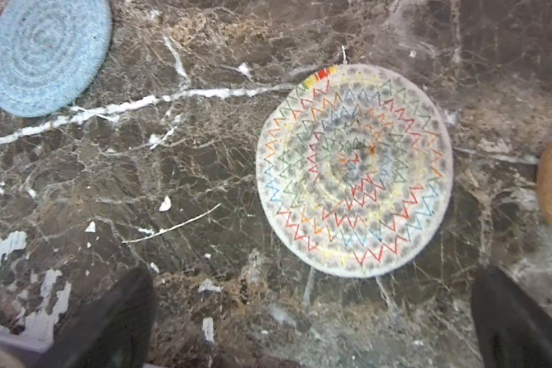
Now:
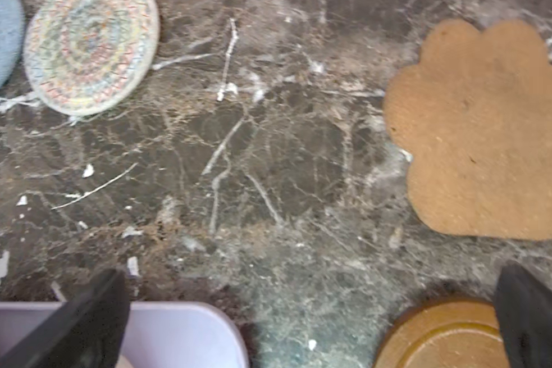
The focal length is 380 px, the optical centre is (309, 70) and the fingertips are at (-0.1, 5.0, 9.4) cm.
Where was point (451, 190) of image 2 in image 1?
out of view
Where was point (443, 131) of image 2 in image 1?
out of view
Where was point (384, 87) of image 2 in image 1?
[538, 153]
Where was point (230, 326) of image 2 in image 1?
out of view
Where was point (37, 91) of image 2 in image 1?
[117, 105]
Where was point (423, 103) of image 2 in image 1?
out of view
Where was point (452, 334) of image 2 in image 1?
out of view
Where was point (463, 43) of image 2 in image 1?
out of view
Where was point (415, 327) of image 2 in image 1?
out of view
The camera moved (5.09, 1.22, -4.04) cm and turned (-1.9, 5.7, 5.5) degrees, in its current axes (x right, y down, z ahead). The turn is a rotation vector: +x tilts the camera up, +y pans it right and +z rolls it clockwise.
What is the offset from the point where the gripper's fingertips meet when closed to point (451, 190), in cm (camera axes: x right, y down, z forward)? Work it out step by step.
In image 1: out of view, so can't triangulate
Estimated depth ~ 22.0 cm
Right of the camera ~ 8.2 cm
Down from the camera ~ 6.5 cm
Offset = (right, down, depth) - fingertips = (8.2, 6.5, 22.0) - (-0.1, 5.0, 9.4) = (8.3, 1.5, 12.6) cm
Between the fingers? no
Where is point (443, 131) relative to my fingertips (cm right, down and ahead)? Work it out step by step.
In image 1: out of view, so can't triangulate
Estimated depth ~ 22.7 cm
Right of the camera ~ 8.0 cm
Down from the camera ~ 3.4 cm
Offset = (right, down, depth) - fingertips = (8.0, 3.4, 22.7) - (-0.1, 5.0, 9.4) = (8.1, -1.6, 13.3) cm
Between the fingers? no
